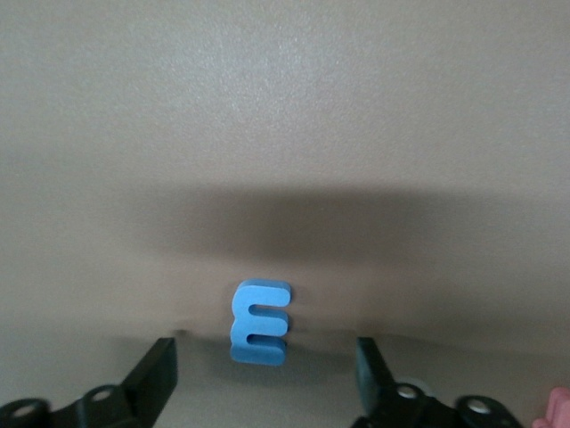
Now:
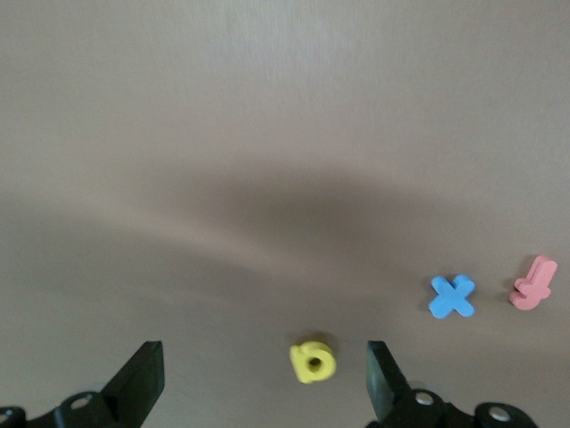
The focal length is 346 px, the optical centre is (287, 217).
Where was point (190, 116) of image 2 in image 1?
[91, 310]
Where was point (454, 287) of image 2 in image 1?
out of view
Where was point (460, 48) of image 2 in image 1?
[377, 180]
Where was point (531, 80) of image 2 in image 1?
[475, 197]
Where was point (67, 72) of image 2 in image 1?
out of view
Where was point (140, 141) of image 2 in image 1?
[44, 345]
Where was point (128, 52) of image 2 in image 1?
[10, 258]
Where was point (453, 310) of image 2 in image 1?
out of view
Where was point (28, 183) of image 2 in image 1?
out of view
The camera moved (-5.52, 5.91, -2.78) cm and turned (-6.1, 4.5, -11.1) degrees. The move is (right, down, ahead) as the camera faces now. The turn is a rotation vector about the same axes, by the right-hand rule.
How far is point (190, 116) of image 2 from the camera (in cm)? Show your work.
Same point in image 1: (91, 310)
Lens distortion: small
Without the rotation = (91, 310) rotated by (6.1, -4.5, 11.1) degrees = (46, 232)
Parallax in x = 46 - 190 = -144 px
Pixels from centre = 46 - 287 = -241 px
Depth = (focal length × move right - pixels from centre × move ahead) / parallax = (346 × (-5.52) - (-241) × (-2.78)) / (-144) = (-1909.92 - 669.98) / (-144) = -2579.9 / (-144) = 17.9 cm
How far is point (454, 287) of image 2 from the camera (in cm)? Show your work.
Same point in image 1: out of view, so can't triangulate
Estimated depth ≈ 20.2 cm
